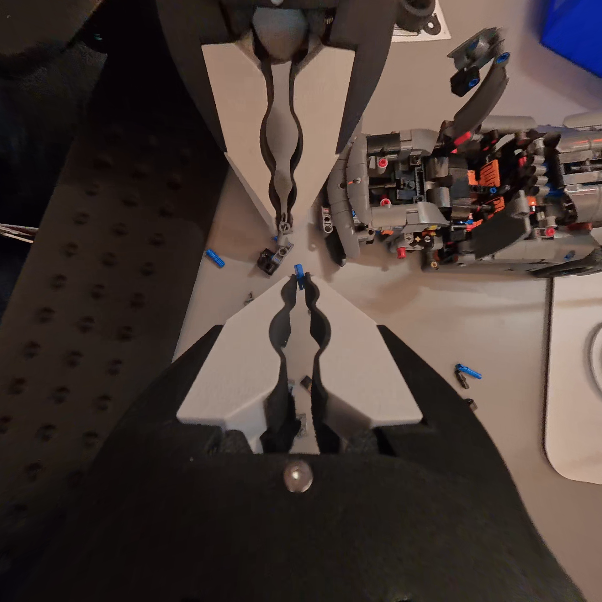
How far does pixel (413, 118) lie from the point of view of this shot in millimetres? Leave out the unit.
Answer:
245
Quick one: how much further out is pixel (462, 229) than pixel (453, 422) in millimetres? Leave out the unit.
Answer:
129
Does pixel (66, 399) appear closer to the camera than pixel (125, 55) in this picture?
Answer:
Yes
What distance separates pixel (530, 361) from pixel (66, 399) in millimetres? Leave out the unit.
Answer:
365
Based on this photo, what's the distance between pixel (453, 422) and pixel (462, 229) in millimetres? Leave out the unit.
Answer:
176
